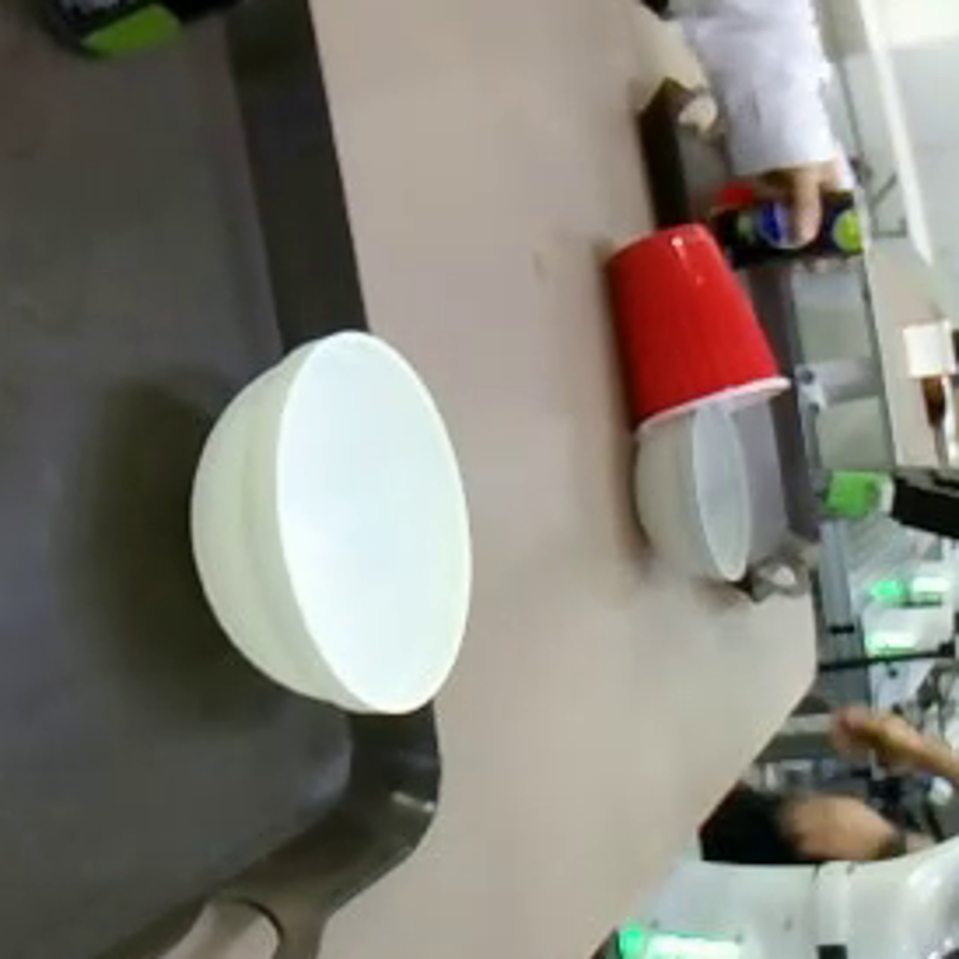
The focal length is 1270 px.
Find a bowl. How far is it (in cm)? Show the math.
Location: (327, 495)
Edge pixels: (332, 337), (332, 701)
Apparent size = 701 - 337 = 364 px
Physical size ≈ 10.2 cm
Depth = focal length * physical size / apparent size = 1270 * 10.2 / 364 = 35.6 cm
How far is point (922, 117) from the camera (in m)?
4.079
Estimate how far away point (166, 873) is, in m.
0.353
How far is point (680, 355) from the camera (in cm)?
72.1
